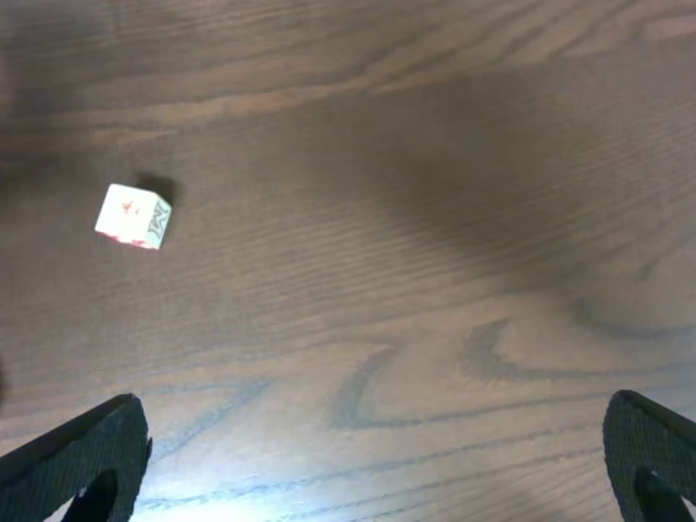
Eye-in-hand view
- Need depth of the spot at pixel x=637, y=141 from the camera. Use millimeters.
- 342 millimeters
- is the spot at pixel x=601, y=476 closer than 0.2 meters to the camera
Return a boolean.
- false
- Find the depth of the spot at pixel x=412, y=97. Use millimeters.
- 343 millimeters
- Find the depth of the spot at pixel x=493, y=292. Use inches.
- 12.5 inches
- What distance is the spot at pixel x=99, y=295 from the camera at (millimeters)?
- 309 millimeters
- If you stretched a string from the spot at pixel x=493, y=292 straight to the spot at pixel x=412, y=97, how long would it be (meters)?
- 0.153 meters
